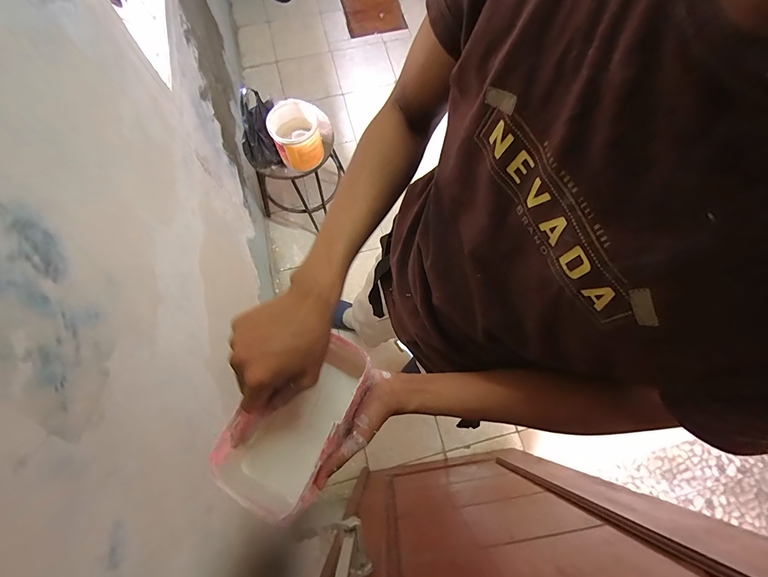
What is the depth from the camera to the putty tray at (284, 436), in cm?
42.8
